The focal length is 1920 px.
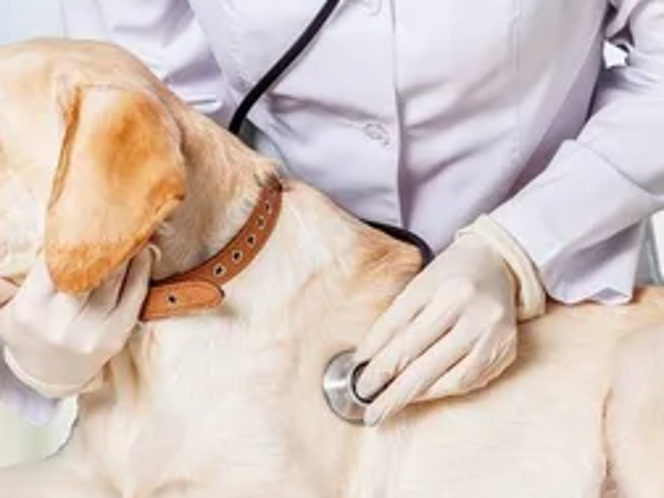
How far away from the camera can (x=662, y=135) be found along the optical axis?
143 cm

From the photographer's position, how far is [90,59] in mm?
1234

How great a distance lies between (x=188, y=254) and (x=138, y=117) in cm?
14

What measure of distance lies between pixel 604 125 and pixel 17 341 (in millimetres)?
496

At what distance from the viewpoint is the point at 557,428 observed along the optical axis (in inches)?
50.4

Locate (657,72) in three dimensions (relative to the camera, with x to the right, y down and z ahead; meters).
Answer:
(0.25, -0.13, 1.48)

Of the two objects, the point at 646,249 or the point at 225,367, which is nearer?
the point at 225,367

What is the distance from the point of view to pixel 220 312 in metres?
1.26

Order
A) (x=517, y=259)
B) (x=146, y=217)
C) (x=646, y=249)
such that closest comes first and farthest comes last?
(x=146, y=217)
(x=517, y=259)
(x=646, y=249)

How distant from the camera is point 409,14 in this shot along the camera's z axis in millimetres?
1418

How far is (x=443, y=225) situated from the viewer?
1569mm

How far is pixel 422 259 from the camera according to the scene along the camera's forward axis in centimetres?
138

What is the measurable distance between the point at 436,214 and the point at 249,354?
0.36m

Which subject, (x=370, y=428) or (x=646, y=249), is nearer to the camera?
(x=370, y=428)

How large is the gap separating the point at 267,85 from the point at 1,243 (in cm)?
30

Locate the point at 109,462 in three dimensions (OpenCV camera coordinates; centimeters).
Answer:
(-15, 15, 133)

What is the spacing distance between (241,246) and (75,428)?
0.72 feet

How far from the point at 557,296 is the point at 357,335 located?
0.16m

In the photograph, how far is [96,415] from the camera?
4.39 ft

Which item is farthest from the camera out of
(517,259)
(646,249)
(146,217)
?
(646,249)

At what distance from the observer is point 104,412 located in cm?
133

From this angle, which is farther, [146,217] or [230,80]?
[230,80]

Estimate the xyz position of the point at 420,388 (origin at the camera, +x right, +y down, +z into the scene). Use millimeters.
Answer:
(57, 90, 1240)
